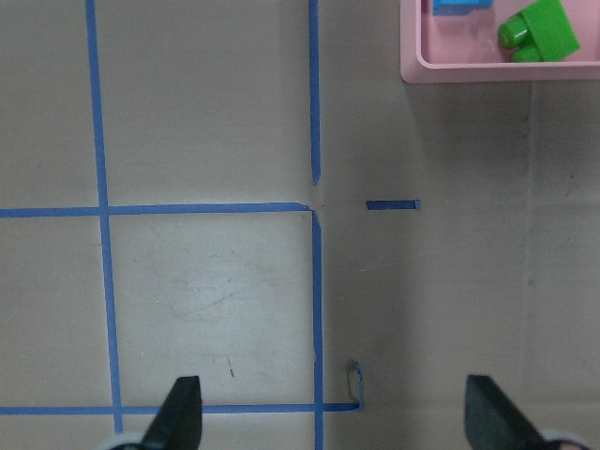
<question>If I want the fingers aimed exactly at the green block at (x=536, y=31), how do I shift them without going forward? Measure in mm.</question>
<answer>right: 222 mm; up: 222 mm</answer>
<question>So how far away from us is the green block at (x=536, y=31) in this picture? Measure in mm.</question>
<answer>437 mm</answer>
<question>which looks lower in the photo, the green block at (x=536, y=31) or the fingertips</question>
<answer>the fingertips</answer>
